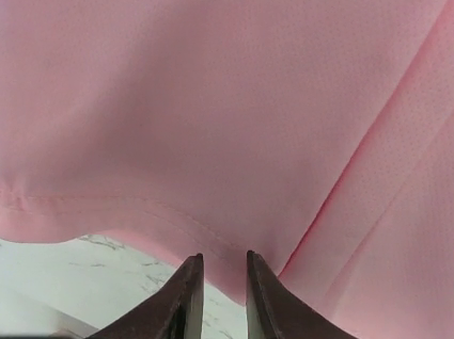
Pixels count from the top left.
Lateral shift needed to align the end effector with the pink hem located at (137, 221) in centimetres? 3.3 cm to the left
How deep is the pink hem located at (137, 221) relative to the fingertips, in the gripper's pointing direction in centimetres? 1.8 cm
